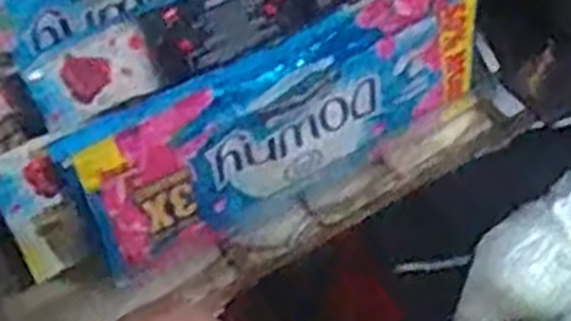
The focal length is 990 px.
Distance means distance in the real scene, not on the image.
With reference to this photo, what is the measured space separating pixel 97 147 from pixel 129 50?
57 mm

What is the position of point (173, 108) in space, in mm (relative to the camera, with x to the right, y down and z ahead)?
(-55, -26, 493)

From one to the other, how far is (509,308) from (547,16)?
185 millimetres

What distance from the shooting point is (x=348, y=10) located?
526mm

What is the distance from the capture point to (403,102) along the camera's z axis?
55.4cm

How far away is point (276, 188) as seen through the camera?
539mm

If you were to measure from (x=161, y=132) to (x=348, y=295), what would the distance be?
42.5cm

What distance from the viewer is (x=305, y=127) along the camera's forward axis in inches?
20.37

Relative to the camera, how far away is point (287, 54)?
51.3cm

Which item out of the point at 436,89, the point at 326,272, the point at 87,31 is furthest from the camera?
the point at 326,272

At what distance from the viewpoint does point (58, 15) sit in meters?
0.486

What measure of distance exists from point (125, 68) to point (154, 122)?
0.135ft

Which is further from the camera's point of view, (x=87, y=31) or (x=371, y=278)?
(x=371, y=278)

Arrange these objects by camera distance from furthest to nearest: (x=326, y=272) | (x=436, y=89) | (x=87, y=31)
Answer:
(x=326, y=272) → (x=436, y=89) → (x=87, y=31)

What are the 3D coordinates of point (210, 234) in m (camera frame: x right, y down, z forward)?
(-0.040, 0.040, 0.535)

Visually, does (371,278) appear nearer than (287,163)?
No

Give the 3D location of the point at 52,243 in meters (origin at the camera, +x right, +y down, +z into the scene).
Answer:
(-0.119, 0.042, 0.518)

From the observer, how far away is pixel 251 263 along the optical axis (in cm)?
55.0

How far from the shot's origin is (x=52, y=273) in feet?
1.740

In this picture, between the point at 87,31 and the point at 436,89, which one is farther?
the point at 436,89

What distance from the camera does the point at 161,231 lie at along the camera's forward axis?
20.15 inches

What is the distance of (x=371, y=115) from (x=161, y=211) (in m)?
0.128
